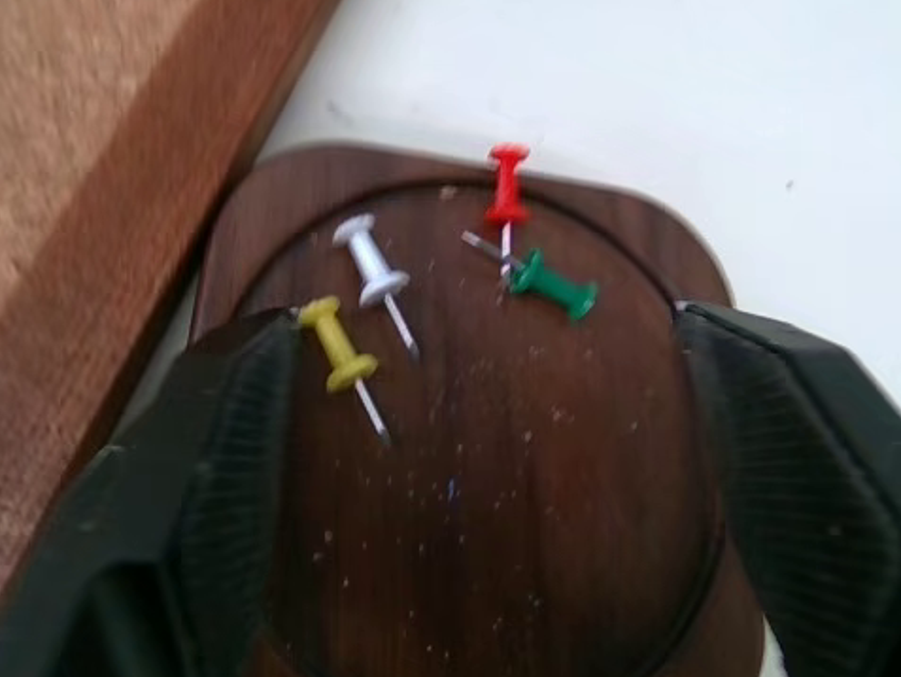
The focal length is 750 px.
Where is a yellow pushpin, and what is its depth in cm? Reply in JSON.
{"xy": [354, 367], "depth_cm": 11.0}
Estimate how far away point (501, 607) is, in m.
0.10
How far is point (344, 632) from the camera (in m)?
0.10
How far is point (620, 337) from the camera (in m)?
0.12
